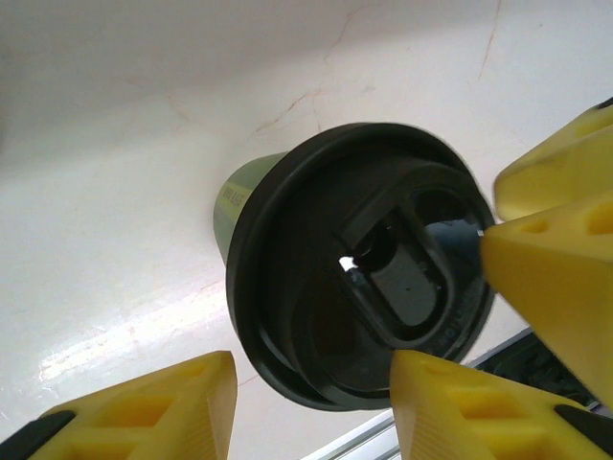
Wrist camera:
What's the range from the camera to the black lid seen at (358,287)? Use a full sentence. The distance from the camera to the black lid seen at (358,287) is 89 millimetres.
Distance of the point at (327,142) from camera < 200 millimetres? yes
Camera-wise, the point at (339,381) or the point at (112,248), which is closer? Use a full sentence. Out of the point at (339,381) and the point at (112,248), closest to the camera is the point at (339,381).
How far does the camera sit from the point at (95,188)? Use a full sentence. The photo places the point at (95,188) at a depth of 173 millimetres.
